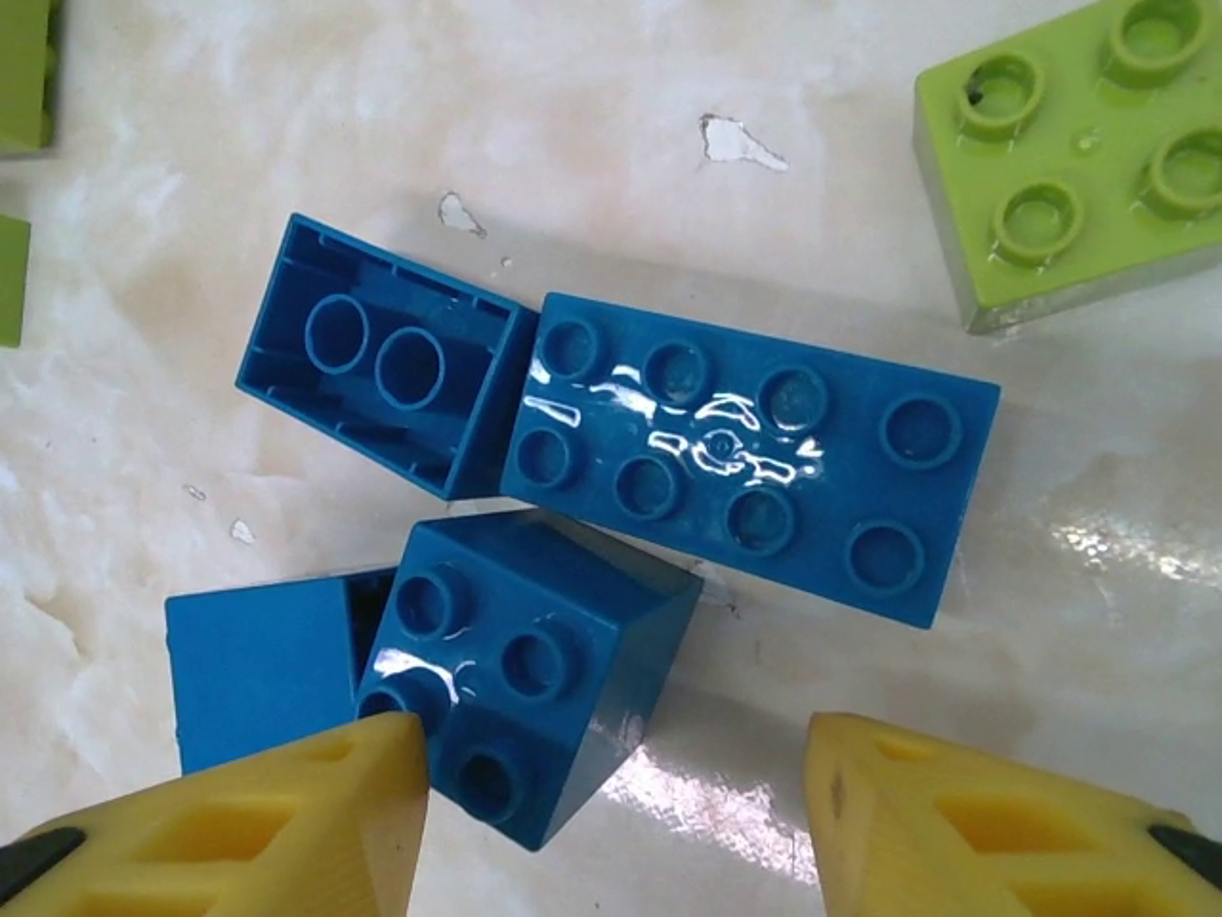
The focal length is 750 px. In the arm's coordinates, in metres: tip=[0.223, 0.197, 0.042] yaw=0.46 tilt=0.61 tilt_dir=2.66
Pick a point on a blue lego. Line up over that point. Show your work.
Blue lego: pixel (531, 629)
Spot straight below the gripper: (650, 721)
Gap right in the picture ~ -0.008 m
Gap up in the picture ~ 0.015 m
Picture right, in the arm's axes = (cos(yaw), sin(yaw)) = (cos(0.46), sin(0.46)) = (0.896, 0.444)
Picture up, in the arm's axes = (-sin(yaw), cos(yaw)) = (-0.444, 0.896)
Move = gap right * picture right + gap up * picture up = -0.008 * (0.896, 0.444) + 0.015 * (-0.444, 0.896) = (-0.014, 0.010) m
Target = tip + move = (0.223, 0.197) + (-0.014, 0.010) = (0.209, 0.207) m
Distance to move = sqrt((-0.014)**2 + 0.010**2) = 0.017 m
Lined up before moving (within 0.02 m)? 0.017 < 0.02, so yes
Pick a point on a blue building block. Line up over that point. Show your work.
Blue building block: pixel (375, 348)
Spot straight below the gripper: (650, 721)
Gap right in the picture ~ -0.046 m
Gap up in the picture ~ 0.055 m
Picture right, in the arm's axes = (cos(yaw), sin(yaw)) = (cos(0.46), sin(0.46)) = (0.896, 0.444)
Picture up, in the arm's axes = (-sin(yaw), cos(yaw)) = (-0.444, 0.896)
Move = gap right * picture right + gap up * picture up = -0.046 * (0.896, 0.444) + 0.055 * (-0.444, 0.896) = (-0.066, 0.029) m
Target = tip + move = (0.223, 0.197) + (-0.066, 0.029) = (0.157, 0.226) m
Distance to move = sqrt((-0.066)**2 + 0.029**2) = 0.072 m
Lined up before moving (within 0.02 m)? 0.072 >= 0.02, so no
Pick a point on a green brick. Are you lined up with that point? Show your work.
Green brick: pixel (1066, 138)
Spot straight below the gripper: (650, 721)
Gap right in the picture ~ 0.053 m
Gap up in the picture ~ 0.073 m
Picture right, in the arm's axes = (cos(yaw), sin(yaw)) = (cos(0.46), sin(0.46)) = (0.896, 0.444)
Picture up, in the arm's axes = (-sin(yaw), cos(yaw)) = (-0.444, 0.896)
Move = gap right * picture right + gap up * picture up = 0.053 * (0.896, 0.444) + 0.073 * (-0.444, 0.896) = (0.015, 0.089) m
Target = tip + move = (0.223, 0.197) + (0.015, 0.089) = (0.238, 0.286) m
Distance to move = sqrt(0.015**2 + 0.089**2) = 0.090 m
Lined up (within 0.02 m)? 0.090 >= 0.02, so no
